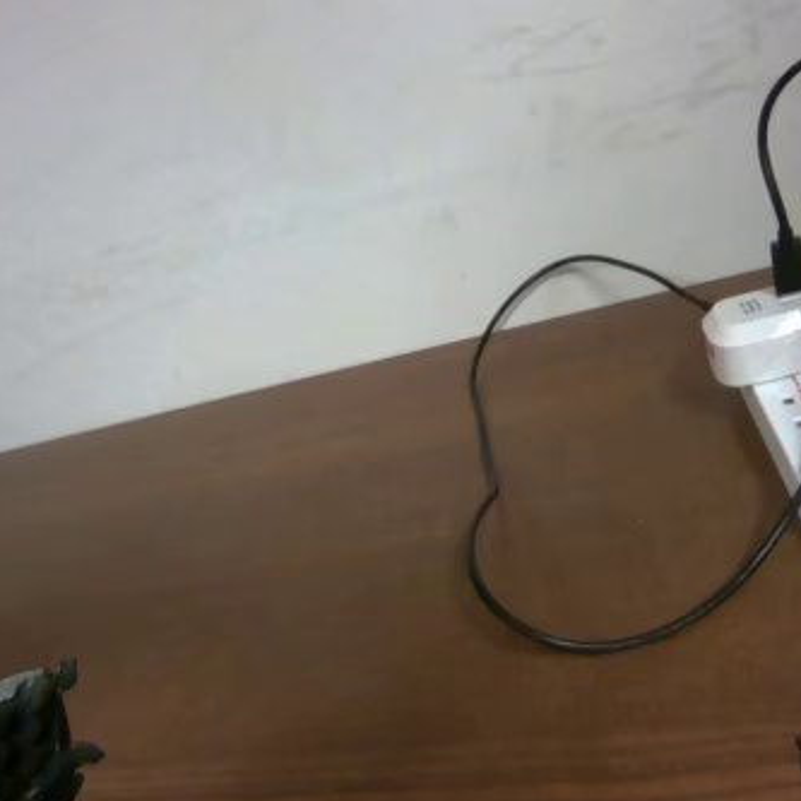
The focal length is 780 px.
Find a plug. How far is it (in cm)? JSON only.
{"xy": [773, 333], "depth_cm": 38.6}
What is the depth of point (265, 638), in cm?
38.3
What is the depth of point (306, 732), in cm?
32.2
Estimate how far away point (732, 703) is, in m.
0.273
